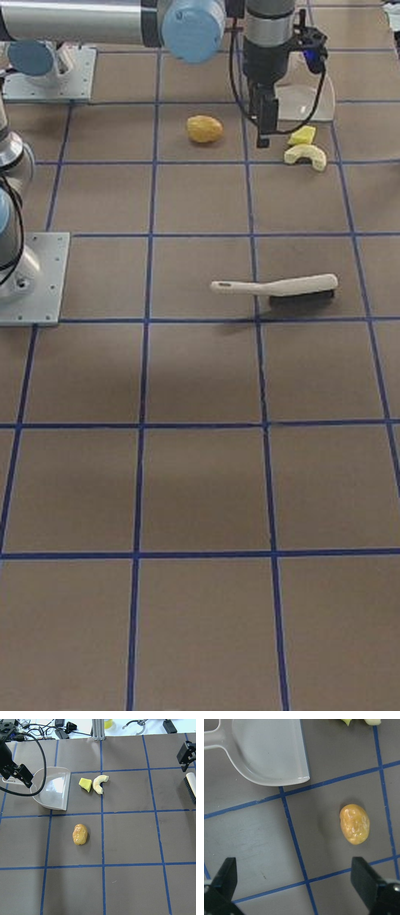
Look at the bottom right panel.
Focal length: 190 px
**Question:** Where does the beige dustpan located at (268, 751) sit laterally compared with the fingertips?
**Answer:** 45 millimeters left.

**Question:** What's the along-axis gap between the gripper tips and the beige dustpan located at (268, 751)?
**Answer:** 301 millimeters.

